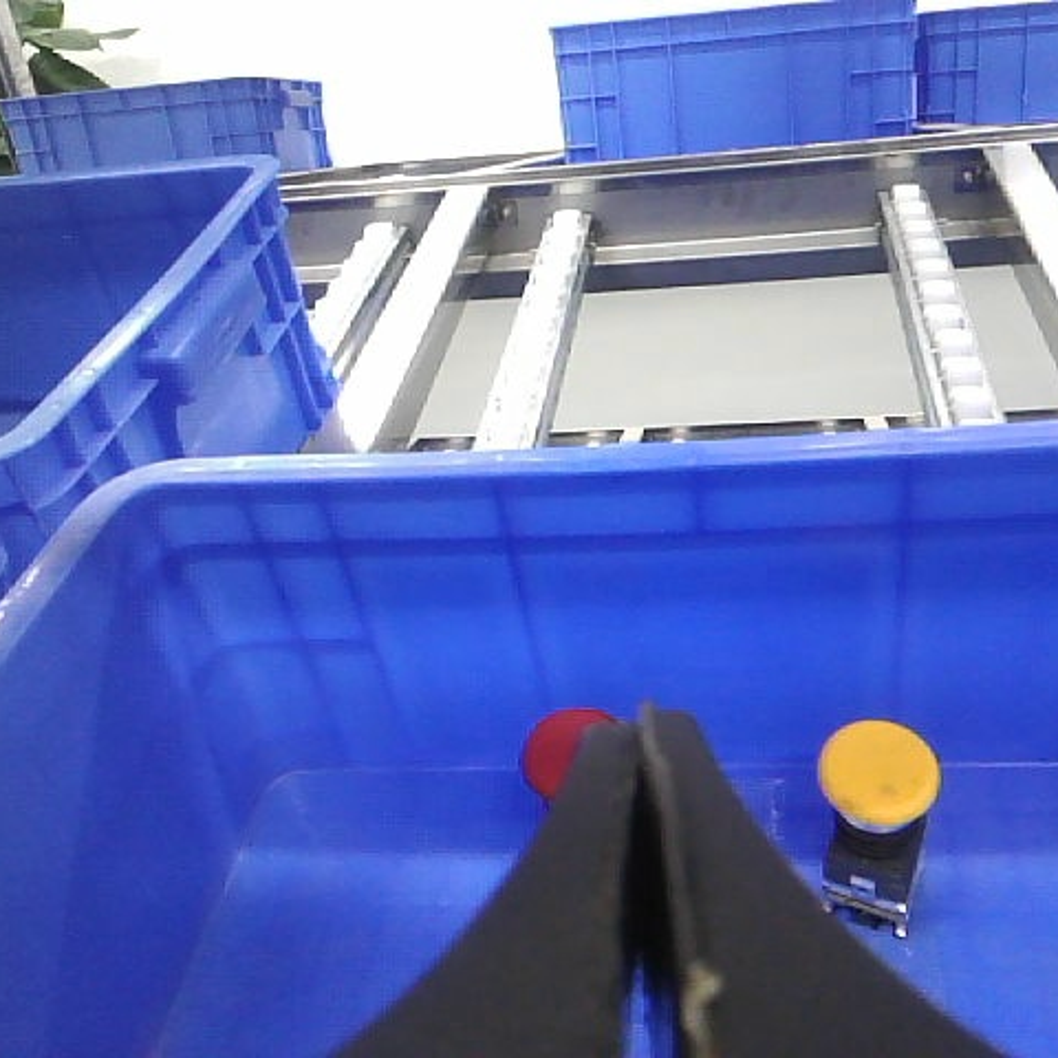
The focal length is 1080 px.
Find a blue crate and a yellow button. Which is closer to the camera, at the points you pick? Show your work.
Blue crate: pixel (168, 320), depth: about 53.0 cm
Yellow button: pixel (878, 772), depth: about 35.8 cm
Depths: 35.8 < 53.0
Closer to the camera: yellow button
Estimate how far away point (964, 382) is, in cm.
69.7
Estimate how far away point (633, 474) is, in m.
0.369
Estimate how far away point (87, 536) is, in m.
0.370
